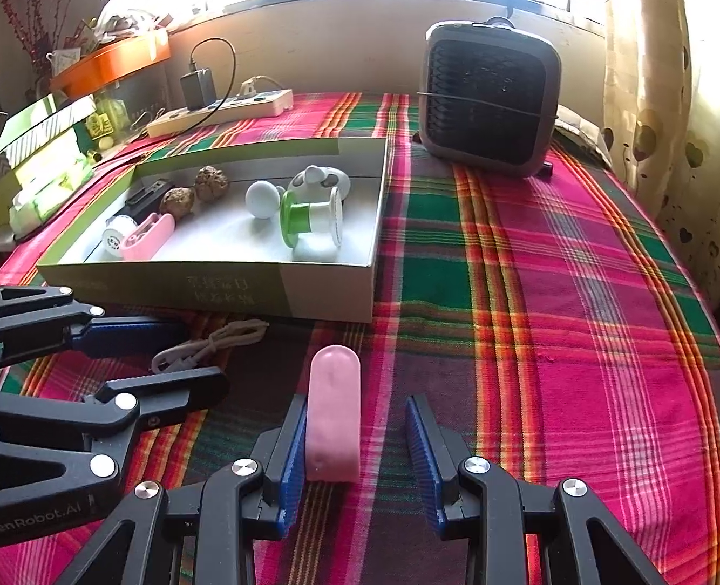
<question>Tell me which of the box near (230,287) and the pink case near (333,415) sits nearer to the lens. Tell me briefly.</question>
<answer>The pink case.</answer>
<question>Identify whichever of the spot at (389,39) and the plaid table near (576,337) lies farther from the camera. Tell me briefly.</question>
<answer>The spot at (389,39), I'd say.</answer>
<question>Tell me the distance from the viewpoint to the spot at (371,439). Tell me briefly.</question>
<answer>11.7 centimeters, roughly.</answer>
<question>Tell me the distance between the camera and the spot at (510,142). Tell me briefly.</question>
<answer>Approximately 22.9 centimeters.</answer>
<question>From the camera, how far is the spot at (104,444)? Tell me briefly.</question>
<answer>The depth is 6.7 centimeters.</answer>
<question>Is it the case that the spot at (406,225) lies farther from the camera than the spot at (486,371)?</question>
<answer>yep</answer>
